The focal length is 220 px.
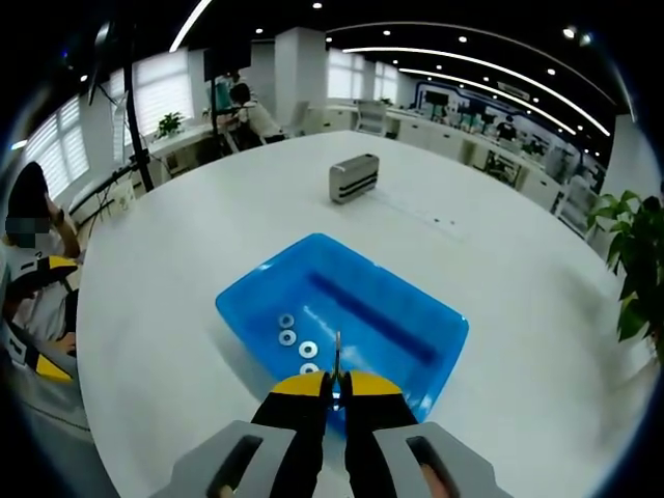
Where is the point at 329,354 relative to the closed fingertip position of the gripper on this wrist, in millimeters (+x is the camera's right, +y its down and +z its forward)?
(-8, 14, 53)

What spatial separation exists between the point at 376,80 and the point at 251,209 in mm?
6470

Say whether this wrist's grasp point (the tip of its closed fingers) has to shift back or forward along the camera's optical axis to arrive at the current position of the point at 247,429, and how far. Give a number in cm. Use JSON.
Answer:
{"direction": "back", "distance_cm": 7.6}

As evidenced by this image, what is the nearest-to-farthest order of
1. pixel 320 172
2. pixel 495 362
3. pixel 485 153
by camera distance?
1. pixel 495 362
2. pixel 320 172
3. pixel 485 153

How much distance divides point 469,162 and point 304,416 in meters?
3.15

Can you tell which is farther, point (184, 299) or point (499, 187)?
point (499, 187)

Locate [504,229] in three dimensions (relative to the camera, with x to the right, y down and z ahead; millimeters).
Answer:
(353, -76, 351)

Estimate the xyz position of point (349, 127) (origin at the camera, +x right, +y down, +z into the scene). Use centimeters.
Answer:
(19.6, -185.2, 249.8)

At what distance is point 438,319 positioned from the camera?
0.524 ft

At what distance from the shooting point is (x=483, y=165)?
3.11 metres

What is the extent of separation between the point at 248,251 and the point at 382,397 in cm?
24.7

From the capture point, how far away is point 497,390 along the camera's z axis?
14.3cm

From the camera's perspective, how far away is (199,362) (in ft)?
0.53

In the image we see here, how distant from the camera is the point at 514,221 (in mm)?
387

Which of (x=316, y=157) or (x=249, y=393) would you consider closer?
(x=249, y=393)

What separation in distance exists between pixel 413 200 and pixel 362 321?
0.950 feet

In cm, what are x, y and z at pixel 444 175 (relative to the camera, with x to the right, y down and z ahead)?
(31.4, -25.8, 53.3)

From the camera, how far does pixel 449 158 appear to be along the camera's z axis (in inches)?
75.64

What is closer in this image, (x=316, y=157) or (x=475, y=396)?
(x=475, y=396)

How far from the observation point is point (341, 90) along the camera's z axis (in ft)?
13.49

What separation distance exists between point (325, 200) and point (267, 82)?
4448 mm

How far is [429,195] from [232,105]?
1619mm

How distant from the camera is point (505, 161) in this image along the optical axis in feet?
9.29

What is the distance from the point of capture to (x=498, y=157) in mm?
2896

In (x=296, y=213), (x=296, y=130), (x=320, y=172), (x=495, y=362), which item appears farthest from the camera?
(x=296, y=130)

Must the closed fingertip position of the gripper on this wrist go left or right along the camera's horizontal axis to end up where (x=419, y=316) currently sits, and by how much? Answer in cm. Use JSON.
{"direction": "right", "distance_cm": 6.8}

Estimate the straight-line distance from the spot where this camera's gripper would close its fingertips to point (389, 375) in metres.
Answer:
0.07
